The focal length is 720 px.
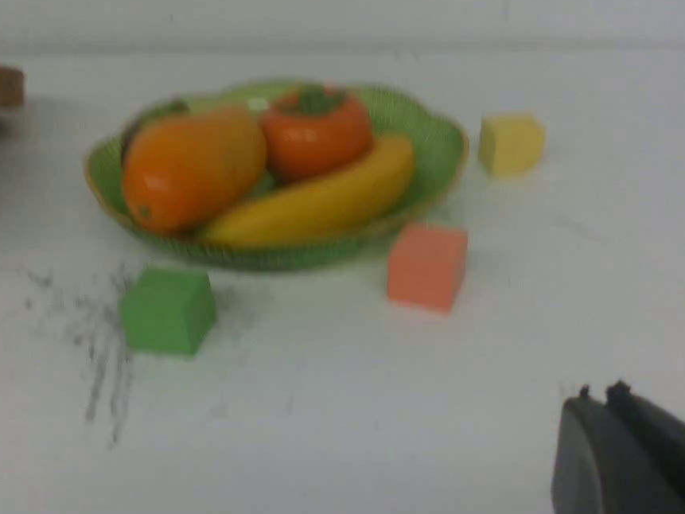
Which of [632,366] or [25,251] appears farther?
[25,251]

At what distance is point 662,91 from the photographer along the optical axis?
636mm

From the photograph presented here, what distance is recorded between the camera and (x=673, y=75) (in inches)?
26.24

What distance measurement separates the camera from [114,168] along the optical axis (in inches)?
19.09

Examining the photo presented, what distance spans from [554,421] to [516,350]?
0.160 feet

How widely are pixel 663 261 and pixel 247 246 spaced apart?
0.789 feet

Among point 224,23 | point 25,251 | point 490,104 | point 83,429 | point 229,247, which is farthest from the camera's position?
point 224,23

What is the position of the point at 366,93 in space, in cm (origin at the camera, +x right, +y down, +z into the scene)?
(1.9, -12.8, 56.8)

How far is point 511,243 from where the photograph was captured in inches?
17.70

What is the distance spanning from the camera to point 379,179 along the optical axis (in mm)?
458

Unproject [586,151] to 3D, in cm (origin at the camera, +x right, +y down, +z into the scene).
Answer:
(18.3, -7.9, 55.1)

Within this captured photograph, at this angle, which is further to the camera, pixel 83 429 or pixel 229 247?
pixel 229 247

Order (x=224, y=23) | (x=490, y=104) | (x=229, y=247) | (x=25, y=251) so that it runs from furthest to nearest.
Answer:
1. (x=224, y=23)
2. (x=490, y=104)
3. (x=25, y=251)
4. (x=229, y=247)

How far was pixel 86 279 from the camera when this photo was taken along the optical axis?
43.1 centimetres

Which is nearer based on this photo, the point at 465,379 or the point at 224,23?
the point at 465,379

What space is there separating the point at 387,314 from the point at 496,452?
0.108m

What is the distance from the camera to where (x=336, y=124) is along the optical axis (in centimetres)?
46.7

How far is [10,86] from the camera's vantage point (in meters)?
0.575

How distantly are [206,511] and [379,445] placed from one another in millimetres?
78

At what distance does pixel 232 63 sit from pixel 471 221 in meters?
0.378

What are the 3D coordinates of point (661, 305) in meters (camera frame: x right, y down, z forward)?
(0.170, 0.026, 0.391)

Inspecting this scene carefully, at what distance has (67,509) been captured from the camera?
0.955 ft

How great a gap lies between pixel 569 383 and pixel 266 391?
0.143 metres
